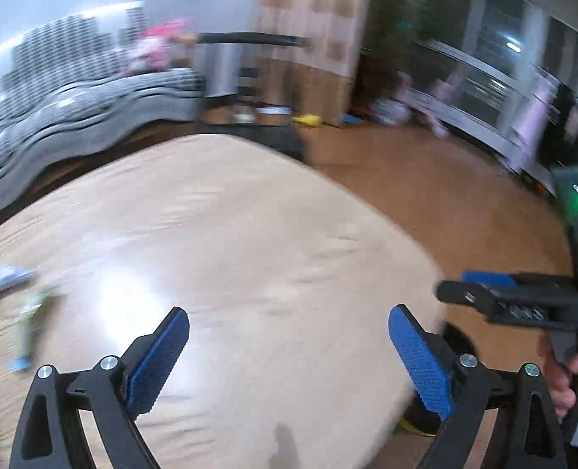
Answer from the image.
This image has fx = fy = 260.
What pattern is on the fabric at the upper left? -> It has a small grey and white checked pattern.
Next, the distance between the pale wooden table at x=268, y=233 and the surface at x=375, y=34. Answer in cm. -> 224.8 cm.
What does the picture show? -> A gripper with blue-padded fingers is held over a pale wooden table in a room with a brown wooden floor.
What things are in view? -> Table, gripper fingers, patterned fabric, dark chair, curtain, wooden floor
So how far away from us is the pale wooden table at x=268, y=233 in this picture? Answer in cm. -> 28.6 cm.
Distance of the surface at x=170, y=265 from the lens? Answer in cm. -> 23.8 cm.
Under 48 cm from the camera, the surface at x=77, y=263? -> Yes.
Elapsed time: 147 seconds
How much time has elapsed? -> 147 seconds
